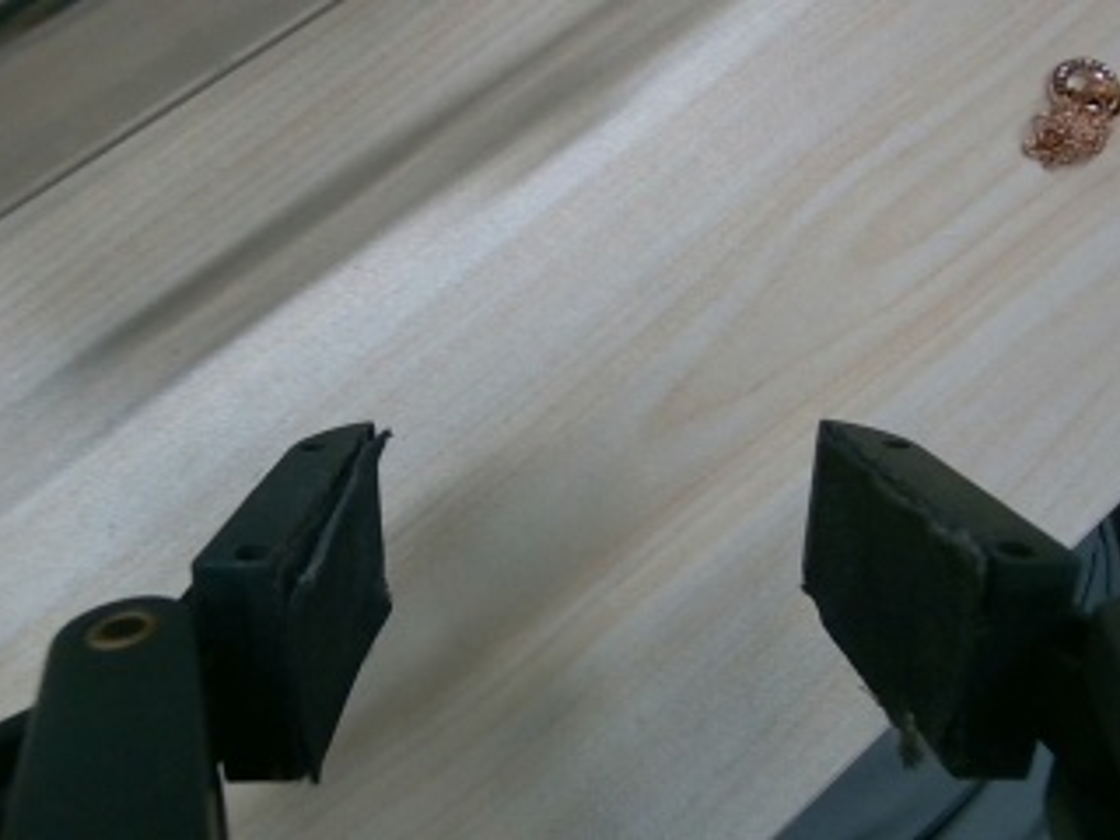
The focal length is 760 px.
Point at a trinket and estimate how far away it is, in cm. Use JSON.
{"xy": [1079, 110], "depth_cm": 15.2}
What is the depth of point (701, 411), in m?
0.136
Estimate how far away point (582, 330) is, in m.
0.136
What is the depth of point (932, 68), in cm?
15.0
